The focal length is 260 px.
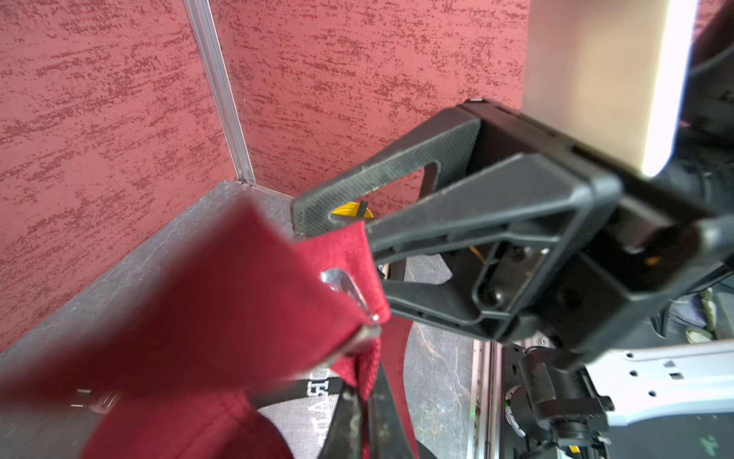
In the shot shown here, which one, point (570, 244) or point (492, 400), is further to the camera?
point (492, 400)

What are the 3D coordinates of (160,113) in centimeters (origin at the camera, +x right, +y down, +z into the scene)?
(-41.4, -21.8, 52.2)

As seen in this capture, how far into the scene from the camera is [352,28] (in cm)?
45.2

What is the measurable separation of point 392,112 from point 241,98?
0.386 meters

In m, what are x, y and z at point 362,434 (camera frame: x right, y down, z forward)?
(0.000, 0.051, 0.068)

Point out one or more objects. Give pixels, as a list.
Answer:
- red cap (223,318)

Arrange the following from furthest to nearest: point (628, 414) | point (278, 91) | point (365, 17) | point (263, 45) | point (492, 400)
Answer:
point (278, 91)
point (263, 45)
point (365, 17)
point (492, 400)
point (628, 414)

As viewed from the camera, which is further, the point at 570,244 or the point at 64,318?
the point at 64,318

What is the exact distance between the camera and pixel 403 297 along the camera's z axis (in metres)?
0.097

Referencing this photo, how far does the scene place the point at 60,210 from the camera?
1.381ft

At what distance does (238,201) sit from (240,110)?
21.6cm

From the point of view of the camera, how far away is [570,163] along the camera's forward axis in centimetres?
8.0

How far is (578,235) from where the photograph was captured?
0.274 ft

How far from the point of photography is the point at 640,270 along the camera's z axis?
0.077 metres

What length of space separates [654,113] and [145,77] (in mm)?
680

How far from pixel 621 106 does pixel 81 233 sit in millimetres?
694

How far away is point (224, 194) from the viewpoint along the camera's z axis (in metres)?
0.689

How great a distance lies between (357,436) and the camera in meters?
0.064
